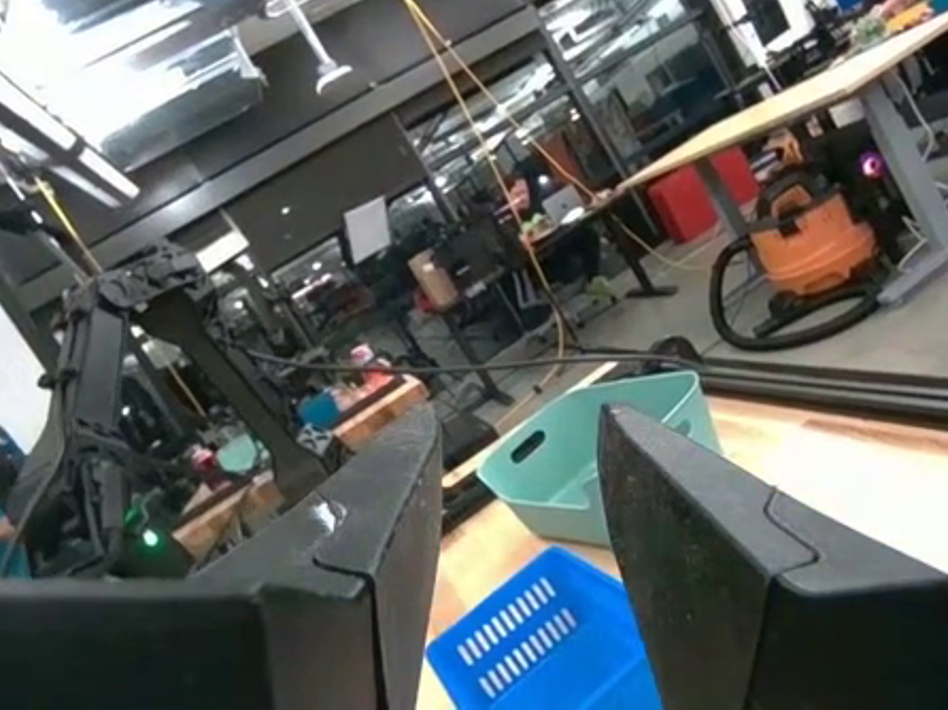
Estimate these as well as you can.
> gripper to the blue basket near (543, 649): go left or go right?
Right, judging by the image.
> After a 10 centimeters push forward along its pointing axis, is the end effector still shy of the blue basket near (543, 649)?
yep
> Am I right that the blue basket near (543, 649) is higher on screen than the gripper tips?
Nope.
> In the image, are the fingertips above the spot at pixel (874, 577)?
Yep.
